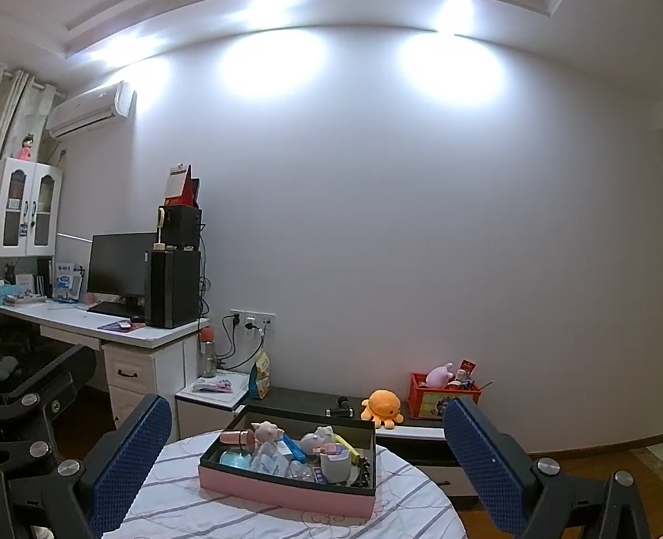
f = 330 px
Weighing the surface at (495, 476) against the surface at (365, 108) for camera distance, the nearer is the surface at (495, 476).
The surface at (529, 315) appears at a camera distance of 5.0 feet.
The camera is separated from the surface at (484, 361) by 5.1 feet.
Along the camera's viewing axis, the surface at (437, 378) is 4.6 feet out.
